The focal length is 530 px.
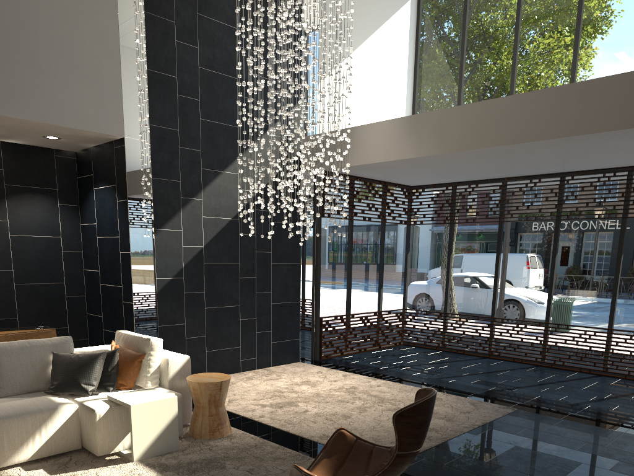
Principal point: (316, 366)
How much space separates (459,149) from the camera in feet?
20.3

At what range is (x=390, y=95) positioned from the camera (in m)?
8.66

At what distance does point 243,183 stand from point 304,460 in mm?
4175

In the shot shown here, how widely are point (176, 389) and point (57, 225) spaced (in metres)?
3.23

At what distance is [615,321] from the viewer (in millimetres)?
7378

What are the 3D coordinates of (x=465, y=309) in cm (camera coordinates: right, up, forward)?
(249, 95, 895)

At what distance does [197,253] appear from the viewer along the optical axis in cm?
655

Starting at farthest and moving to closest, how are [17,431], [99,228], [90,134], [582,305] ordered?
[582,305], [99,228], [90,134], [17,431]

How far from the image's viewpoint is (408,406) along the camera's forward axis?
2616 millimetres

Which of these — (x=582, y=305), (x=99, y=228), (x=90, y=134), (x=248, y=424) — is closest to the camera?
(x=248, y=424)

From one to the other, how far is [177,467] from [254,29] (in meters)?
4.89

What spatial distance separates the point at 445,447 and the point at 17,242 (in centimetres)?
538

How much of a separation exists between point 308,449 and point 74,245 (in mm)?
4358

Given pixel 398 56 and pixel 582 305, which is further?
pixel 398 56

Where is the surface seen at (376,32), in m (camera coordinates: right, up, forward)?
(0.92, 5.13, 8.21)

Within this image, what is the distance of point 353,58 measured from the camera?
7.95 meters

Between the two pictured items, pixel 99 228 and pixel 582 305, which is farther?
pixel 582 305

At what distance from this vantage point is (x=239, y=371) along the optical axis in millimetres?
7310

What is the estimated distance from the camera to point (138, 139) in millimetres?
5815

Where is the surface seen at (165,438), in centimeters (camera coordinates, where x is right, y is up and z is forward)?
(-122, -58, 430)

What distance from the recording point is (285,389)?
644cm

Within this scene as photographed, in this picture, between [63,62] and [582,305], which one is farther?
[582,305]

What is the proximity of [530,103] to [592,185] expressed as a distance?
2.32m
